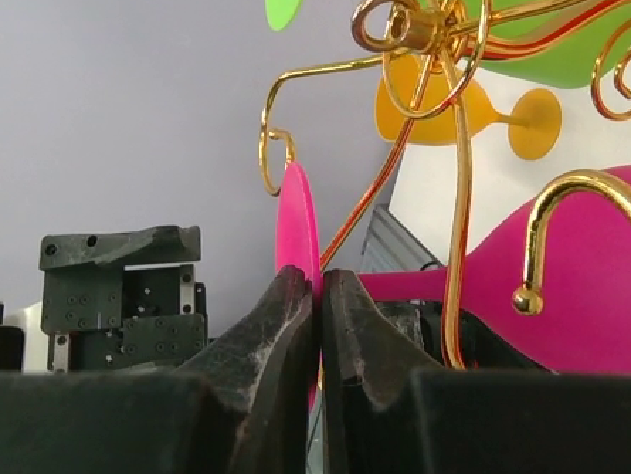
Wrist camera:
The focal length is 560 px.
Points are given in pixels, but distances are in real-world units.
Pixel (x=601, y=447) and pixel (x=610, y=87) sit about 0.53 m from each other.
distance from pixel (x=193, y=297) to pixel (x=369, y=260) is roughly 0.55 m
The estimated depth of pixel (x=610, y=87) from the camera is 0.48 m.
